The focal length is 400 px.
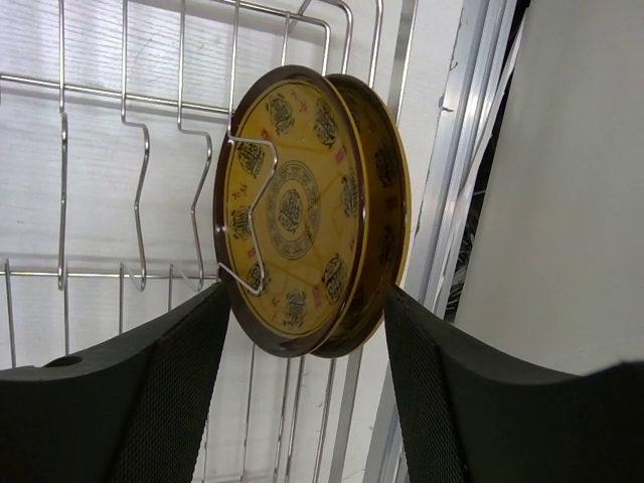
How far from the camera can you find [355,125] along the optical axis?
0.170 metres

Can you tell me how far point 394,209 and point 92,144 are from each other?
19.9cm

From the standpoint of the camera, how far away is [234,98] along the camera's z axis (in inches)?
10.34

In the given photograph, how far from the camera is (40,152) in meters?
0.238

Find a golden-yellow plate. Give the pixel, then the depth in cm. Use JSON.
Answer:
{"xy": [302, 211], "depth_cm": 21.1}

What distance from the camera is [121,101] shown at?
24.4 centimetres

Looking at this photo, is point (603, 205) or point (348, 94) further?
point (603, 205)

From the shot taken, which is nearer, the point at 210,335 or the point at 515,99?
the point at 210,335

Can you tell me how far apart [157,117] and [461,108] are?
24.4cm

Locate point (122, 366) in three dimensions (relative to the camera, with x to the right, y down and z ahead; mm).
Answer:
(-37, 22, 71)

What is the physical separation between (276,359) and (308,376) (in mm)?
35

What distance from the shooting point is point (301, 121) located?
0.678ft

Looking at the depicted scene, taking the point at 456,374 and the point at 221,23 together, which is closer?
the point at 456,374

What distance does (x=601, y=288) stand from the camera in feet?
0.925

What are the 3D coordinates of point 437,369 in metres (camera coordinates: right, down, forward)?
(0.023, 0.025, 0.079)

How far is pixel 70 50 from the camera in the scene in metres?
0.229

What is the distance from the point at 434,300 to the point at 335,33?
25.9 cm

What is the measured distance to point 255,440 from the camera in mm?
339
